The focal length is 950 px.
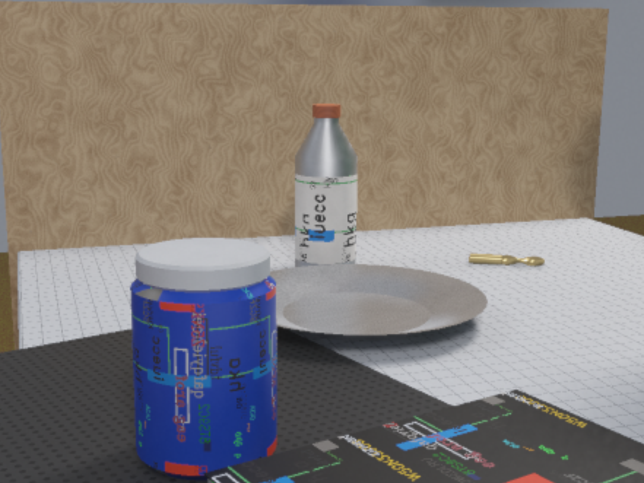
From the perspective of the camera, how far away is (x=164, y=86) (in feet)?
3.72

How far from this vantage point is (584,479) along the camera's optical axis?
52.5 centimetres

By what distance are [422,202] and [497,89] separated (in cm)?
18.0

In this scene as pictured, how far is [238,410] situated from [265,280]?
0.08 meters

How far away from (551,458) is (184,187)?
713 millimetres

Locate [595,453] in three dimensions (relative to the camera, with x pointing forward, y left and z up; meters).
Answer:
(0.558, -0.160, -0.124)

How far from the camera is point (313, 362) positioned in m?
0.75

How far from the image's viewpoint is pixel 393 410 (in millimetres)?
652

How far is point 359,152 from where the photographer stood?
122.7 centimetres

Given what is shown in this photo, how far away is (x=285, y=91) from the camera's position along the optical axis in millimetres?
1180

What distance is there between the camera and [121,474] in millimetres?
553

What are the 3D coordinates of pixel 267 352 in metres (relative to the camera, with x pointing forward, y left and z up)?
(0.550, 0.032, -0.065)

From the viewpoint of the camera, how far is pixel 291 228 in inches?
48.03
